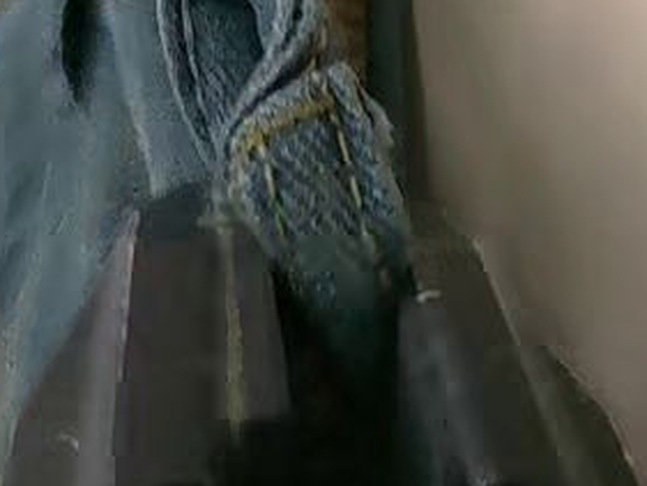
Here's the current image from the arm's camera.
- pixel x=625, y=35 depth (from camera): 0.09 m.
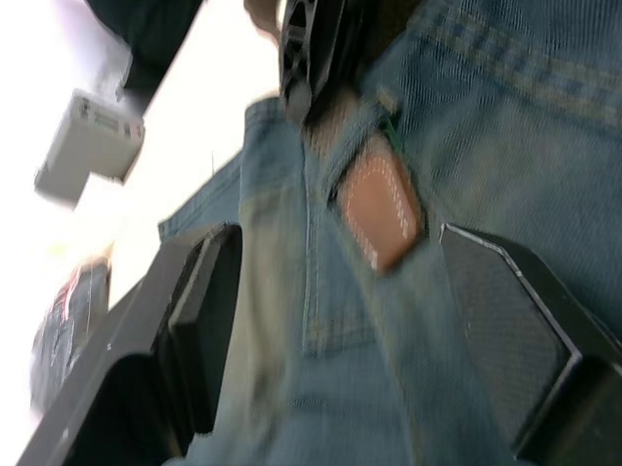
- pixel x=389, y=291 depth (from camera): 0.13 m.
